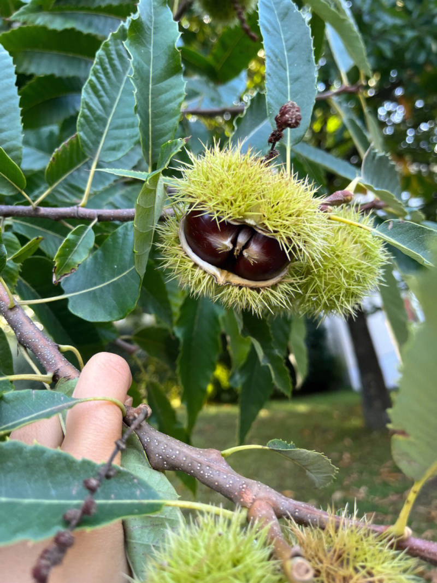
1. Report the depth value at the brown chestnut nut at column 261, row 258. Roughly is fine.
34 cm
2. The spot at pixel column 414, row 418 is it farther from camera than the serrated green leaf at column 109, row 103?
no
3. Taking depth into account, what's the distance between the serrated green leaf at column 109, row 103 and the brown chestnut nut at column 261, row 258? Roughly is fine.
15 cm
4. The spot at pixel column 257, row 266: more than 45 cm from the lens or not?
no
